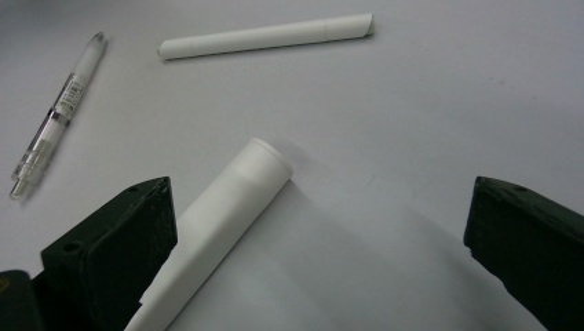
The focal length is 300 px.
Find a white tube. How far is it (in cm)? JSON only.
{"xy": [349, 26], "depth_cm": 17.4}
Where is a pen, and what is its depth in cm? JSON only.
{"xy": [29, 170], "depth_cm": 17.5}
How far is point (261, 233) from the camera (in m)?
0.13
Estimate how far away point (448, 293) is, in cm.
10.2
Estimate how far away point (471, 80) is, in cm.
14.7
